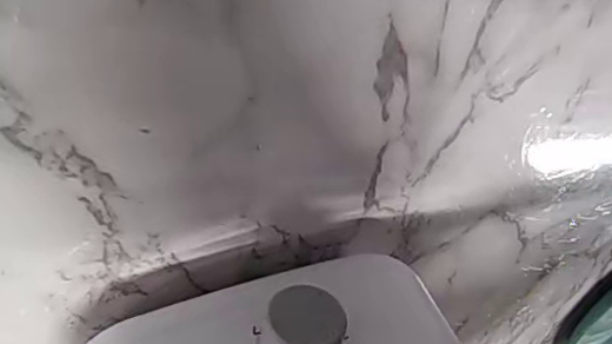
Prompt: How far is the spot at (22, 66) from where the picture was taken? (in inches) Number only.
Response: 6.2

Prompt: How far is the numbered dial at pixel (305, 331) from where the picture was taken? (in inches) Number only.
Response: 7.4

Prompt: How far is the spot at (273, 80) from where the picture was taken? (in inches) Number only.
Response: 7.5

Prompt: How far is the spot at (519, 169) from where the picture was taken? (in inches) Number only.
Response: 11.0

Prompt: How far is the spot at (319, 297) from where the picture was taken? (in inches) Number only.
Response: 7.9

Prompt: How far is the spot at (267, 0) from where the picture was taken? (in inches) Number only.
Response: 6.8

